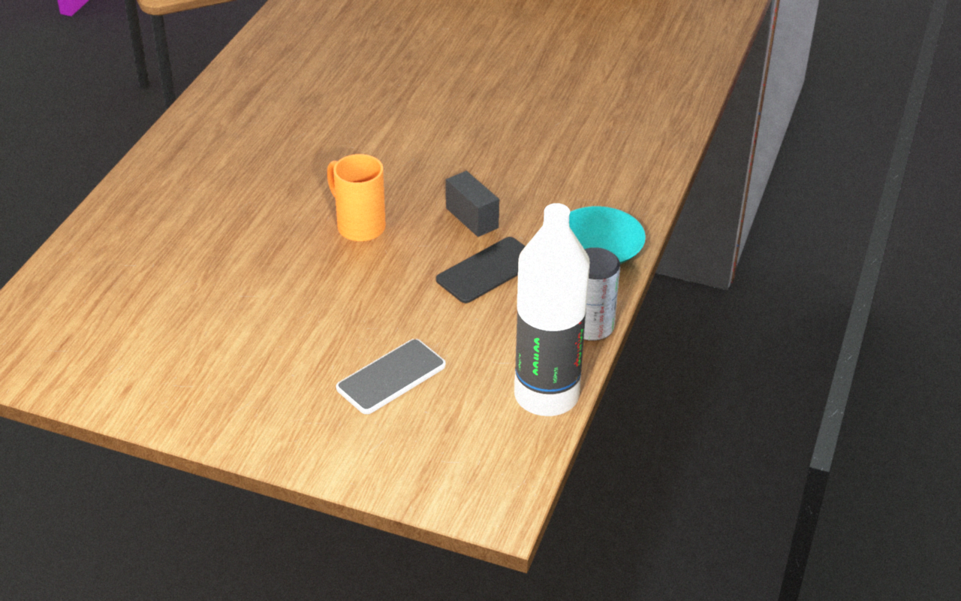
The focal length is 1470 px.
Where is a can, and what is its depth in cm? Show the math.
Position in the image: (601, 293)
Edges: (602, 249), (602, 338)
Size in the image = 338 - 249 = 89 px
Real size ~ 12.9 cm
Distance from the camera = focal length * real size / size in the image = 1470 * 12.9 / 89 = 213.1 cm
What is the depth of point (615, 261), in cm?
200.7
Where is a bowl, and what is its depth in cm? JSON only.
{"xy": [607, 231], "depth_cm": 223.8}
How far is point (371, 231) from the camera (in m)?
2.219
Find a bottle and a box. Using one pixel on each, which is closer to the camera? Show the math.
Bottle: pixel (551, 317), depth ~ 184.0 cm
Box: pixel (472, 203), depth ~ 220.6 cm
Compare the depths: 184.0 < 220.6
Closer to the camera: bottle
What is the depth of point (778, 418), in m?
3.020
